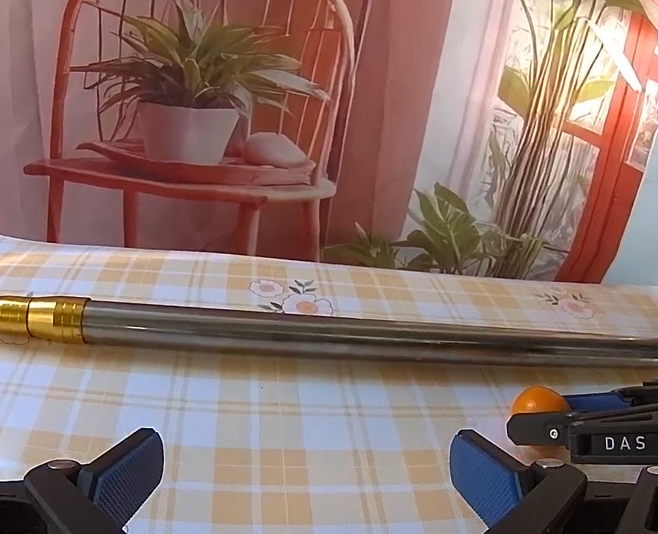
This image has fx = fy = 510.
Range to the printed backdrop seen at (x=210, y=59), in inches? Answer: 24.6 inches.
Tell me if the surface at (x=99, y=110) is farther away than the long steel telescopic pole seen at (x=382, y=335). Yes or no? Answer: Yes.
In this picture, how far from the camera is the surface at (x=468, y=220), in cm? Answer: 76.4 centimeters.
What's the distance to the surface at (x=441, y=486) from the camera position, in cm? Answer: 25.7 centimeters.
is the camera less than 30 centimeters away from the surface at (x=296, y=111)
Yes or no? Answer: No.
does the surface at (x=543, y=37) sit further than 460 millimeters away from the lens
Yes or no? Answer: Yes.
